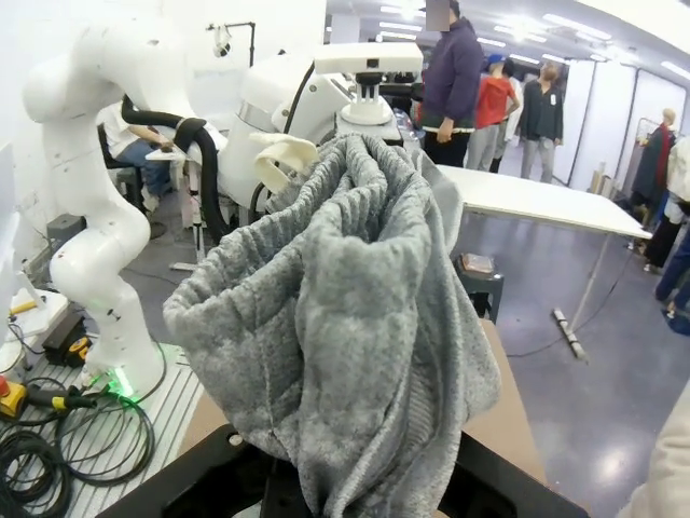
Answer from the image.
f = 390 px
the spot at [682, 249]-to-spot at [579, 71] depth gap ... 2.38 meters.
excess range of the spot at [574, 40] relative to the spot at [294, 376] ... 4.33 meters.
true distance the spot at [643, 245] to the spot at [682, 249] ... 1.00 meters.
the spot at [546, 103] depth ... 3.48 meters.
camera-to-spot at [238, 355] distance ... 0.09 meters.
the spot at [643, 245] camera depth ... 3.13 meters.
